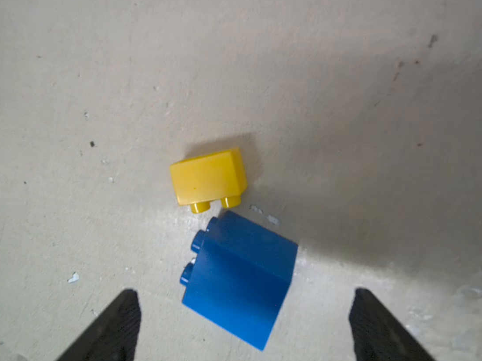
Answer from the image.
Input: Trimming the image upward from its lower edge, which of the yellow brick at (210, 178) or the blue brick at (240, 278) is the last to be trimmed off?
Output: the yellow brick
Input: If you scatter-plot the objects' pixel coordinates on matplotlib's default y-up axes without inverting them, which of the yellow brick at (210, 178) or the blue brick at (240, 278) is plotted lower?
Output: the yellow brick
